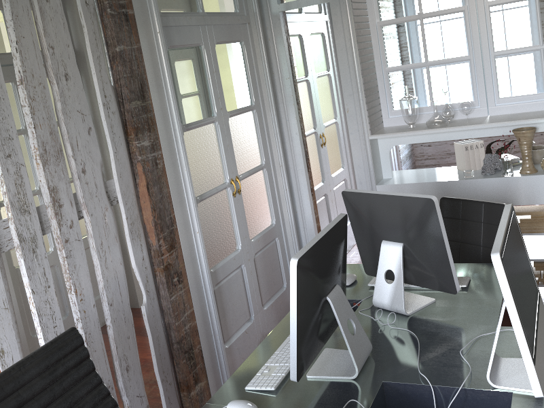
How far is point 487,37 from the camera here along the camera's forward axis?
385 centimetres

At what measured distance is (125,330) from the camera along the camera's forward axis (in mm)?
2845

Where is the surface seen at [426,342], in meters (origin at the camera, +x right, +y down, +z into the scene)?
(0.56, 0.49, 2.19)

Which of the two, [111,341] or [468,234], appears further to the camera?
[468,234]

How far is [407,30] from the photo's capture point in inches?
161

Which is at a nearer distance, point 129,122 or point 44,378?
point 44,378

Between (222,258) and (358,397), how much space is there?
71.4 inches

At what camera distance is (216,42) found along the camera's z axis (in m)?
3.66

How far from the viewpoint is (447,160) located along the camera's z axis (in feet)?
25.0

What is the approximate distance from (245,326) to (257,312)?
151 millimetres

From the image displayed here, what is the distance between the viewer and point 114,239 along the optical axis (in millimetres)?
2793

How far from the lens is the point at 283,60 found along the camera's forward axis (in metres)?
4.16

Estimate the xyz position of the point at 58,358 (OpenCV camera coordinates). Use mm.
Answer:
(-704, 506, 2045)

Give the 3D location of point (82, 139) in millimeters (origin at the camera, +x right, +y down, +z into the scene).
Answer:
(-827, -281, 2632)

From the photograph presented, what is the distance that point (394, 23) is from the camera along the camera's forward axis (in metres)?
4.09

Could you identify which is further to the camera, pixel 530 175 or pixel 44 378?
pixel 530 175

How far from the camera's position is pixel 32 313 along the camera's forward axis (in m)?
2.40

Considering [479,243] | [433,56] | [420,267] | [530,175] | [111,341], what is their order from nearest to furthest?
[420,267]
[111,341]
[479,243]
[530,175]
[433,56]

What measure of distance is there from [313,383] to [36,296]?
1.13m

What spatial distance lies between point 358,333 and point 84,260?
123cm

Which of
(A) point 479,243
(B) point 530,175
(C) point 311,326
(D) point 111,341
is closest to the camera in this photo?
(C) point 311,326

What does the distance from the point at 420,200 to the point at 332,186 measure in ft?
9.78

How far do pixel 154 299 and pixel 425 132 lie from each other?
79.7 inches
